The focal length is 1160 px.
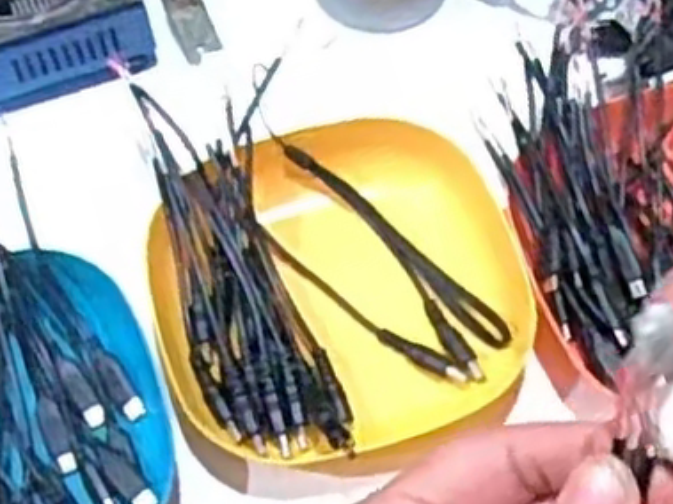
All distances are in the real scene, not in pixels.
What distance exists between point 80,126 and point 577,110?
0.20 m

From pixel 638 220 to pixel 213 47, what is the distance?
0.21 metres

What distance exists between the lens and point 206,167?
1.526 feet

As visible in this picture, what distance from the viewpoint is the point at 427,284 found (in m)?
0.46

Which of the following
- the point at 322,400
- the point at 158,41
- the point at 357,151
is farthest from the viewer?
the point at 158,41

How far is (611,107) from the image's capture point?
0.48 m

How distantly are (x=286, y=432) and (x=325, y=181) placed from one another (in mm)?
110

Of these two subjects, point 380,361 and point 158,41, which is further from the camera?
point 158,41

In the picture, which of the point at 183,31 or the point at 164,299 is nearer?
the point at 164,299

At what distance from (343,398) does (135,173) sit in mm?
130

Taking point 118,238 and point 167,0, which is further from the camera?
point 167,0

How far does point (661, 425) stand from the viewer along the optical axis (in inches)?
9.80

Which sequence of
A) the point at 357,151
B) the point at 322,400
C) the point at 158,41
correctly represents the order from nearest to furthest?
the point at 322,400, the point at 357,151, the point at 158,41

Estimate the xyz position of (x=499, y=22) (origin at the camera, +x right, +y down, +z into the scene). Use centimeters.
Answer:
(7.4, -10.4, 52.4)

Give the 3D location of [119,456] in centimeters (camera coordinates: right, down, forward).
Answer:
(-8.0, 7.6, 42.9)

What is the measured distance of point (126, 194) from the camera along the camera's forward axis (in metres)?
0.48

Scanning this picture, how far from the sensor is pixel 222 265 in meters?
0.45

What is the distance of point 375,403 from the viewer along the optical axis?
437 millimetres

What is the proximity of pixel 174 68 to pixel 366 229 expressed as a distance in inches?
4.95

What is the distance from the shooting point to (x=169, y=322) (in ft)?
1.45

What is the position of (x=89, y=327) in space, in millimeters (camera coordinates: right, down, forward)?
(-96, 29, 447)

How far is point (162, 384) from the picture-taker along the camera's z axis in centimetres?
43.5

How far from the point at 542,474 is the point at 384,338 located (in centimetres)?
18.2
